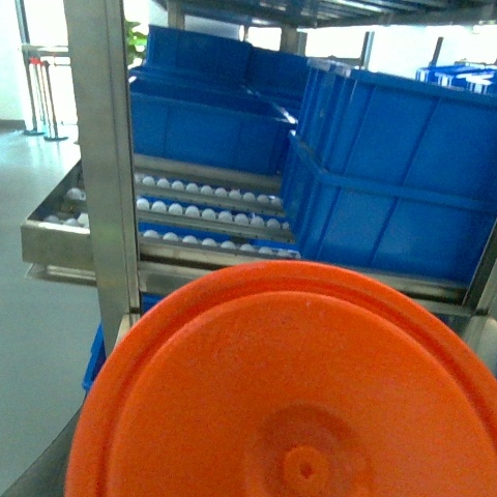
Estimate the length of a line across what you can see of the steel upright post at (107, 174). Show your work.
Physical size: about 6.5 cm
Edge pixels: (84, 177), (132, 171)
Size in the image = sqrt((132 - 84)^2 + (177 - 171)^2) = 48 px
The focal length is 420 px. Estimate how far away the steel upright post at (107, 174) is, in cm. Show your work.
Depth = focal length * physical size / size in the image = 420 * 6.5 / 48 = 56.9 cm
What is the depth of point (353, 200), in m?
0.705
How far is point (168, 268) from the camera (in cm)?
67.5
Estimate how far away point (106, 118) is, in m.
0.520
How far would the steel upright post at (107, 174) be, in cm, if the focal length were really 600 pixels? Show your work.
Depth = focal length * physical size / size in the image = 600 * 6.5 / 48 = 81.2 cm
